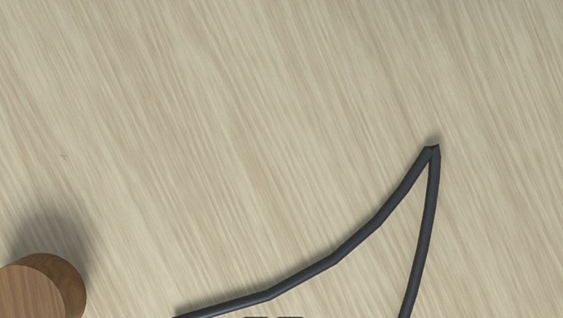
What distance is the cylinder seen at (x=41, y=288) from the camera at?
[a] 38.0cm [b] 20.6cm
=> [b] 20.6cm
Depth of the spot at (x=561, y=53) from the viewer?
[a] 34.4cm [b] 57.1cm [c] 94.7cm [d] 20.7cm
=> [d] 20.7cm
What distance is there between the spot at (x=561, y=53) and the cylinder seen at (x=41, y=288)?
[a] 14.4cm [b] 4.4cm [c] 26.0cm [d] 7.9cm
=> [c] 26.0cm
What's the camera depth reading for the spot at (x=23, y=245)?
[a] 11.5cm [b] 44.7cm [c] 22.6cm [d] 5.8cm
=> [c] 22.6cm
